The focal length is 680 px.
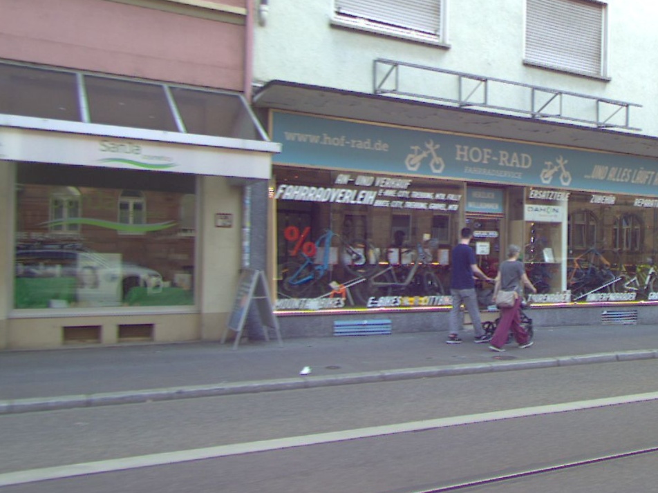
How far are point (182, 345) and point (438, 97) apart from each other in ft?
19.7

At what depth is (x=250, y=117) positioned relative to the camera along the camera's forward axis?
9.84 meters

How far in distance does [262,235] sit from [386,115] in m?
2.91

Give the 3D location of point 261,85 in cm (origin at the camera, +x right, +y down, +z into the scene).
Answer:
(-95, -228, 1028)

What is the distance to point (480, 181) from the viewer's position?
42.6 ft

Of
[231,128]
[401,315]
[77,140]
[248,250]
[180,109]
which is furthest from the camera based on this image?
[401,315]

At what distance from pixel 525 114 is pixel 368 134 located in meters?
2.81

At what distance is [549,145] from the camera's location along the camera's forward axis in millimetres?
13105

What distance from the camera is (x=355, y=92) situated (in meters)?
10.6

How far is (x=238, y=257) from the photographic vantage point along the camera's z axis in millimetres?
10689

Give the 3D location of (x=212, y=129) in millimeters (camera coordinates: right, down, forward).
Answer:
(-1476, -1471, 9223)

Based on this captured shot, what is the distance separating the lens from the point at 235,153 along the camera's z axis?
930 cm

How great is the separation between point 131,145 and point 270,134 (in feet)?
8.88

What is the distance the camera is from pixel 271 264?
1137 cm

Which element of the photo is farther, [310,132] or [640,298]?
[640,298]

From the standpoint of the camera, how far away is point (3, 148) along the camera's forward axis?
827 centimetres

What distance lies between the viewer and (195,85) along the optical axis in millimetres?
10500

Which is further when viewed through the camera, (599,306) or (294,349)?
(599,306)

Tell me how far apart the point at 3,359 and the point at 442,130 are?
7560mm

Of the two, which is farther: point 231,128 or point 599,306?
point 599,306

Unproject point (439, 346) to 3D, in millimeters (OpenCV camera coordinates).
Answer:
(1631, 1424, 9865)

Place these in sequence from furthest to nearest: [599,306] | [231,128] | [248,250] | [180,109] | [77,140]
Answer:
1. [599,306]
2. [248,250]
3. [180,109]
4. [231,128]
5. [77,140]

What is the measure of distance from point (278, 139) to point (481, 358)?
182 inches
